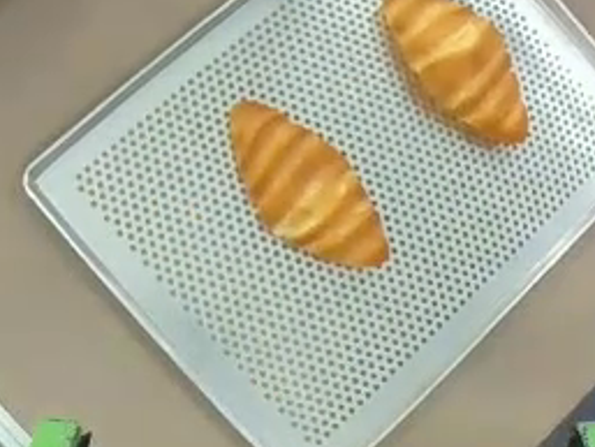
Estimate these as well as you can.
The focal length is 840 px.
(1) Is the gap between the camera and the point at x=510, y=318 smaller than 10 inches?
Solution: no
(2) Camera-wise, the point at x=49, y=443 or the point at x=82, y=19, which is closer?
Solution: the point at x=49, y=443
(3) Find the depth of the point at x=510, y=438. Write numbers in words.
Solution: twenty-four inches
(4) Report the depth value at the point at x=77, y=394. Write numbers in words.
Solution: twenty-two inches
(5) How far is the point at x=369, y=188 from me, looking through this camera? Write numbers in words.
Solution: twenty-four inches
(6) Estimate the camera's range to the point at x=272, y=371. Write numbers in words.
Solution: twenty-three inches
